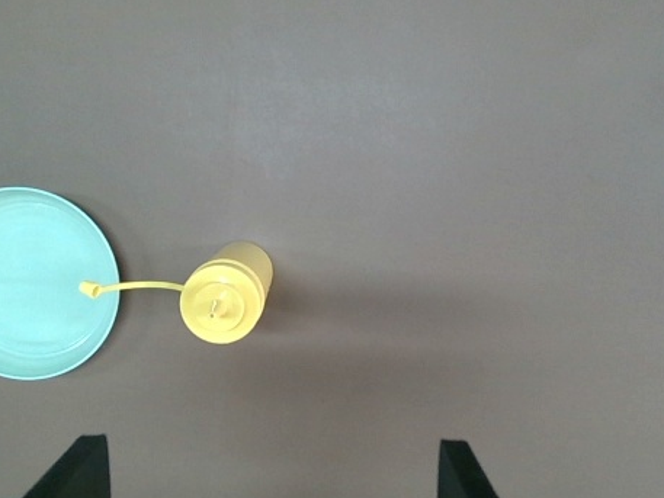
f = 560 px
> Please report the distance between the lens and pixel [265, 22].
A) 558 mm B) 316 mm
A)
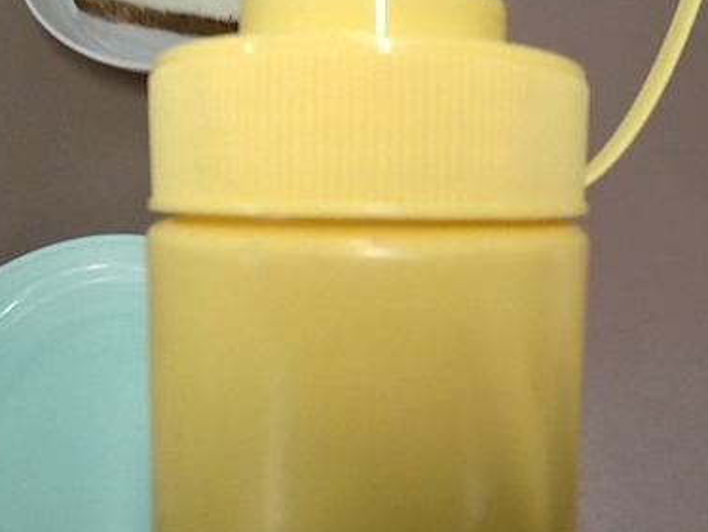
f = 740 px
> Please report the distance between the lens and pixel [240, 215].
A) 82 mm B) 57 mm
A)
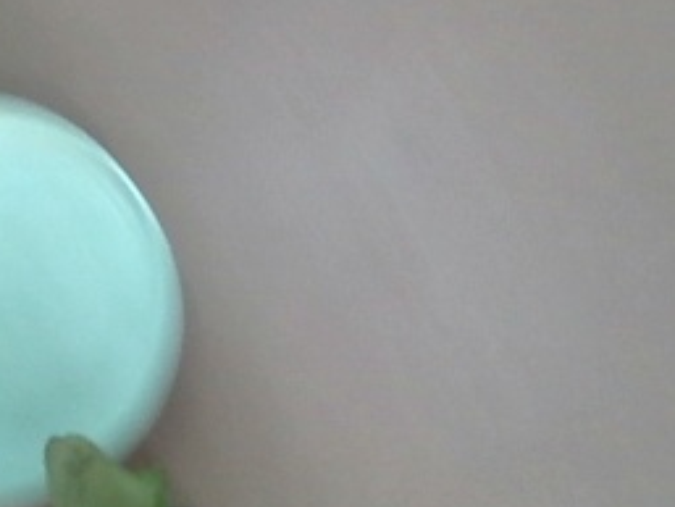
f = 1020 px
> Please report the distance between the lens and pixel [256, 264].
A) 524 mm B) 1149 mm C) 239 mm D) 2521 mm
A)
